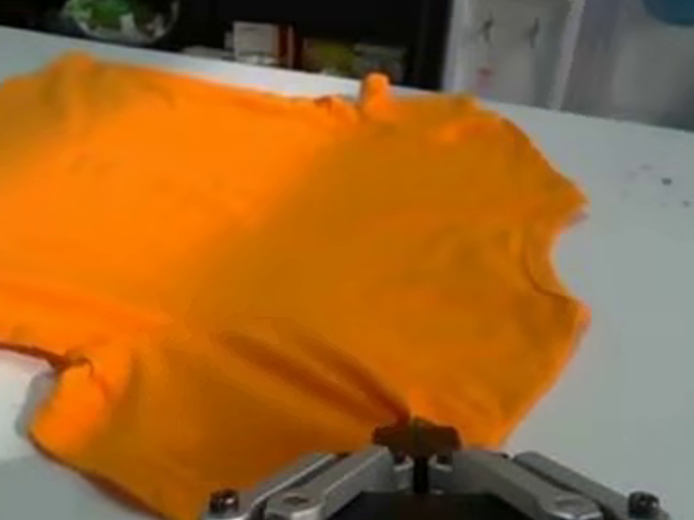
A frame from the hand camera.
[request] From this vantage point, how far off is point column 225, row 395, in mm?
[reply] 292mm
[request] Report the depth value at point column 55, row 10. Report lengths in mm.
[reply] 2020mm
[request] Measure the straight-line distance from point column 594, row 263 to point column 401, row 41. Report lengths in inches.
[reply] 64.3in
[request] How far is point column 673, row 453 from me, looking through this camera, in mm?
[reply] 274mm
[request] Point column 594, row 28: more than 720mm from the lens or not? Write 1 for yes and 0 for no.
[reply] 1
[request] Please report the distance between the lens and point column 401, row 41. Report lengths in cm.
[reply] 190.6cm
